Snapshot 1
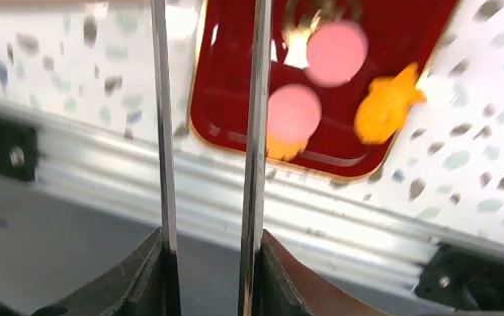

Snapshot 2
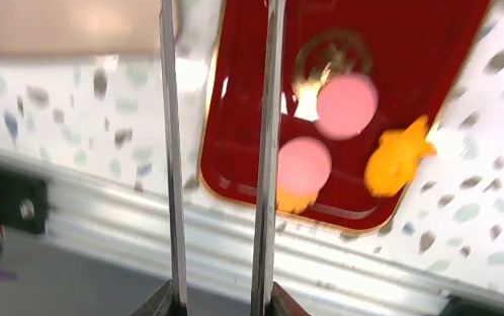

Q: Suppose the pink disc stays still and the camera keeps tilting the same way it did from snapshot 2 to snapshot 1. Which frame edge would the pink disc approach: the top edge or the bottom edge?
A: The top edge
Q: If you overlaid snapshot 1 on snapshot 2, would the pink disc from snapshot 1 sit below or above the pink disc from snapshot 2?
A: Above
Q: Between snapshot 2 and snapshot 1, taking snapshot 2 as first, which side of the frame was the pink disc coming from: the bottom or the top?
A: The bottom
